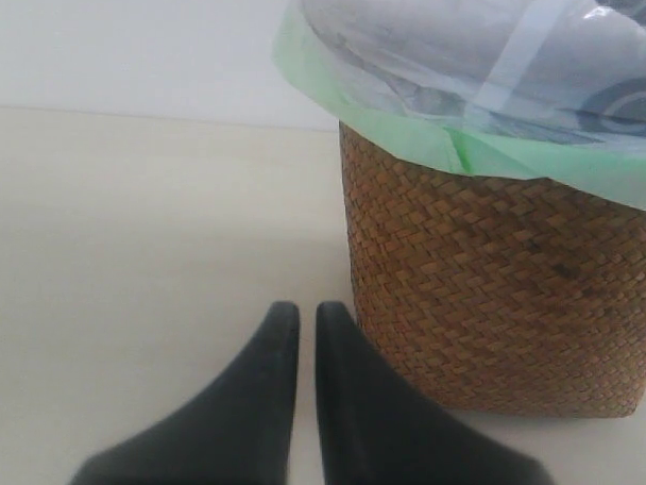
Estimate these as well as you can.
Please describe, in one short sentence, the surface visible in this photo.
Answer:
The surface is plain, smooth and pale, with a light beige tone.
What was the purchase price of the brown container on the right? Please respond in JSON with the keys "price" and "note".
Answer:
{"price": null, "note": "The price cannot be determined from the photo."}
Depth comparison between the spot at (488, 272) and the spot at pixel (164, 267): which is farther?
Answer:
The spot at pixel (164, 267)
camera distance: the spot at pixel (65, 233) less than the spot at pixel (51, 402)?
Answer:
No
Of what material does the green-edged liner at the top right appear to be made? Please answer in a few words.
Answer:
Thin, translucent plastic.
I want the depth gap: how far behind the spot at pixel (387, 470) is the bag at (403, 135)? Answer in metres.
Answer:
0.149 m
